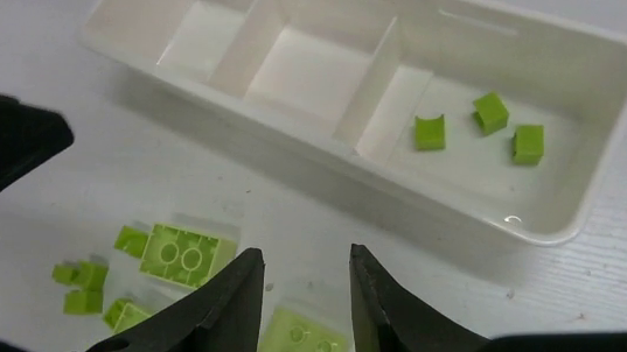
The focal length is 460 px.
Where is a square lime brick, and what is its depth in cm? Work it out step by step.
Location: (181, 257)
Edge pixels: (180, 284), (194, 232)
Size in pixels = sqrt((194 - 180)^2 + (284 - 232)^2) = 54 px
True size ≈ 3.0 cm
Depth = focal length * true size / size in pixels = 460 * 3.0 / 54 = 25.6 cm
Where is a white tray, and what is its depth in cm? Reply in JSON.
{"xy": [324, 50], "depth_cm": 29.6}
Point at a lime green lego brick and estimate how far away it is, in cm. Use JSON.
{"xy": [300, 351], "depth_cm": 23.2}
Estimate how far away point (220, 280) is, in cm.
11.2
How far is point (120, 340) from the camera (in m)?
0.08
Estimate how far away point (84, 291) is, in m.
0.28
